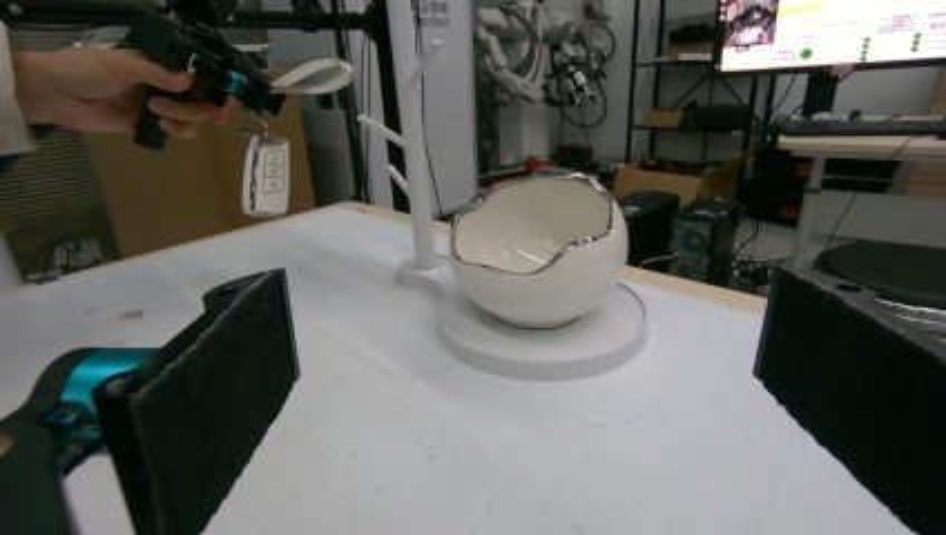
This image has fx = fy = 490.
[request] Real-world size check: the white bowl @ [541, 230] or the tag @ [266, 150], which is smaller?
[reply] the tag
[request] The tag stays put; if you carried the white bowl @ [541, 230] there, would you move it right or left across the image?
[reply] left
